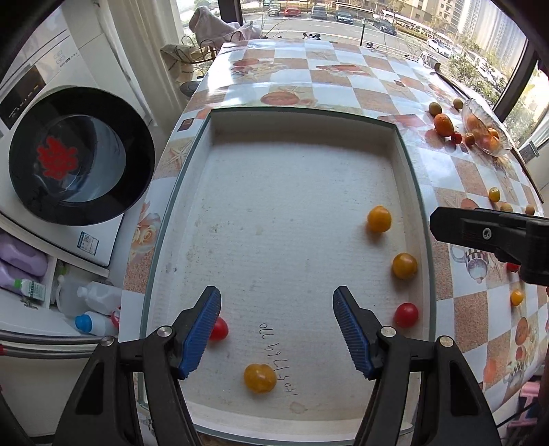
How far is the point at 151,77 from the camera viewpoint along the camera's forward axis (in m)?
0.646

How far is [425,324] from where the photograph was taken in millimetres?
120

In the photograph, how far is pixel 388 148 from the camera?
20.5 centimetres

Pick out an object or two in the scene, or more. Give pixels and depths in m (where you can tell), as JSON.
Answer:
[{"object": "washing machine", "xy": [76, 158]}, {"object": "shallow white tray", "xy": [410, 178], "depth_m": 0.164}]

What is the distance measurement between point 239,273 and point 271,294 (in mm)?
30

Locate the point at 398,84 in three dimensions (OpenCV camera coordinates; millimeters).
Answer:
(236, -291, 282)

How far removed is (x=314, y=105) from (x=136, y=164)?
0.486m

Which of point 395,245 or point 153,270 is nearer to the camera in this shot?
point 153,270

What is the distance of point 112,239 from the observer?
0.731 metres

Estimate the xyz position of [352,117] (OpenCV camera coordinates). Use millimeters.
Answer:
(81, -125, 191)

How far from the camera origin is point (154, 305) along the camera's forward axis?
0.445 feet

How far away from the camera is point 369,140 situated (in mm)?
208

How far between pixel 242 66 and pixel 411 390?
0.516 meters

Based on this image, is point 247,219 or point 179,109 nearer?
point 247,219

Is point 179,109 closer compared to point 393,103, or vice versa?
point 393,103

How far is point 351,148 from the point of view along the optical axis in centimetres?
21.0

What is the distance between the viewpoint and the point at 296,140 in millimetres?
215

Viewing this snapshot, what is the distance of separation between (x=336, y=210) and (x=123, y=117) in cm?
49.2
